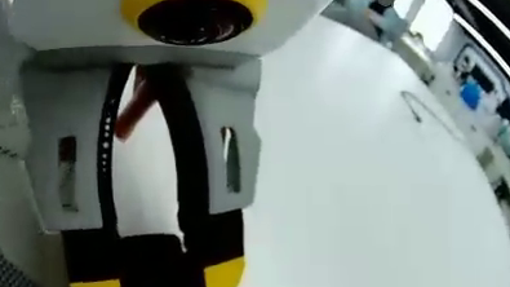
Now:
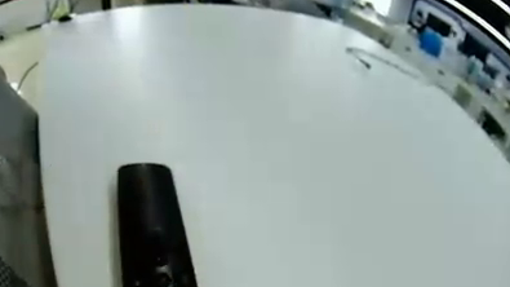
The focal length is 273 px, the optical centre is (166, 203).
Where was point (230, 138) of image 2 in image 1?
[288, 198]
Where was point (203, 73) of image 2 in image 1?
[267, 94]
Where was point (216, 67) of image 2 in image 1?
[281, 90]
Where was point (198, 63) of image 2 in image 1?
[262, 79]
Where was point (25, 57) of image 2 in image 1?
hidden
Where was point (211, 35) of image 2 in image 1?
hidden
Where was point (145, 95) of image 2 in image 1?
hidden
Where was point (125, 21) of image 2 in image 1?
out of view
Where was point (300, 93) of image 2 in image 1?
[358, 147]
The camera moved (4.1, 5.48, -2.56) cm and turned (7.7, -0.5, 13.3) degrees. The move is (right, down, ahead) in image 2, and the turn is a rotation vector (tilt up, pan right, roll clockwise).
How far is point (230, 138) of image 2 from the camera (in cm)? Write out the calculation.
In image 1: (288, 198)
Lens distortion: too large to triangulate
Depth ~ 22.1 cm
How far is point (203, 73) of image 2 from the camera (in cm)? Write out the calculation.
In image 1: (267, 94)
Lens distortion: too large to triangulate
Depth ~ 30.4 cm
